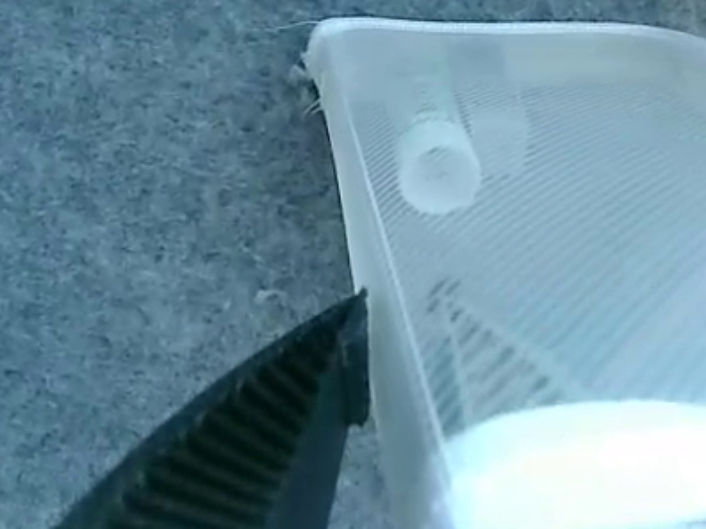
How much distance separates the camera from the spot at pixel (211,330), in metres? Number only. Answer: 0.282
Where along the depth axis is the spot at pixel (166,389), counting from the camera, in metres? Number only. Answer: 0.286
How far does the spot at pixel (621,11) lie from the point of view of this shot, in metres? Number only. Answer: 0.260
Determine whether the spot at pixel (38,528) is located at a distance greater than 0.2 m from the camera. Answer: yes
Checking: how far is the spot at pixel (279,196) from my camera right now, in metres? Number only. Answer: 0.274
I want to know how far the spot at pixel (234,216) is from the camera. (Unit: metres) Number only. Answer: 0.276
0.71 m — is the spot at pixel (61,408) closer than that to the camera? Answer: yes
